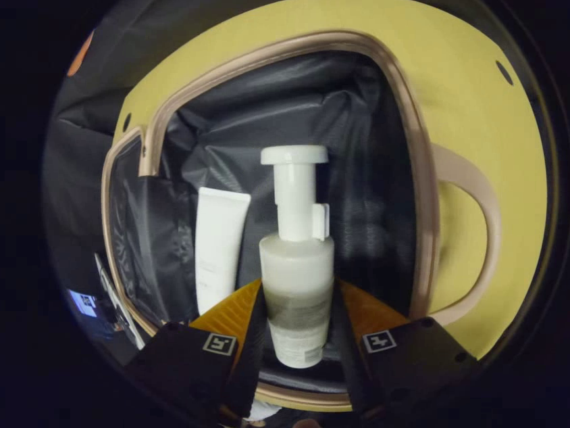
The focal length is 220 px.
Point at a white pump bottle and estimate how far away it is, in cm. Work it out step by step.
Pixel: (295, 248)
Edges: (261, 256), (333, 256)
Size in pixels = 333 - 261 = 72 px
Real size ~ 3.5 cm
Depth = focal length * real size / size in pixels = 220 * 3.5 / 72 = 10.7 cm
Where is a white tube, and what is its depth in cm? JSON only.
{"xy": [223, 205], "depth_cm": 21.6}
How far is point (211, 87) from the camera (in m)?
0.171
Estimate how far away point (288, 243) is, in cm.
10.6
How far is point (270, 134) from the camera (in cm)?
19.6
